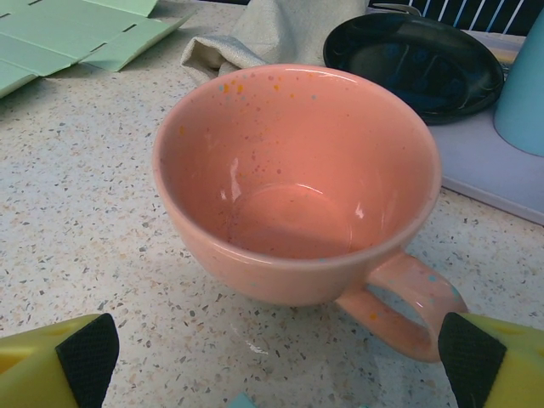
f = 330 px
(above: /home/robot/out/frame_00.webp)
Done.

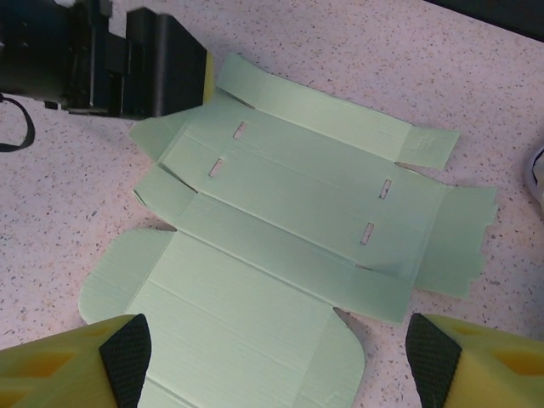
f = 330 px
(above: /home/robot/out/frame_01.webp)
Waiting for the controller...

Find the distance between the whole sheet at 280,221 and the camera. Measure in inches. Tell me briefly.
Estimated at 11.0 inches.
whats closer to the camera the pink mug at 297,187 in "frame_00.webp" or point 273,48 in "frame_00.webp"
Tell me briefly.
The pink mug at 297,187 in "frame_00.webp", I think.
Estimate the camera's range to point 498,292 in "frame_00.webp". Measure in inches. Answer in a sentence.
I'd estimate 7.0 inches.
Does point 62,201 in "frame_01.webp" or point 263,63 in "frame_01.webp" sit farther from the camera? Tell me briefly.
Point 263,63 in "frame_01.webp", by depth.
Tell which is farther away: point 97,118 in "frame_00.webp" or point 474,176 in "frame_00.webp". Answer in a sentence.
Point 97,118 in "frame_00.webp" is the farther one.
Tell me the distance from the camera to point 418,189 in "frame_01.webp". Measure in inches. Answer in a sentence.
It's about 11.4 inches away.
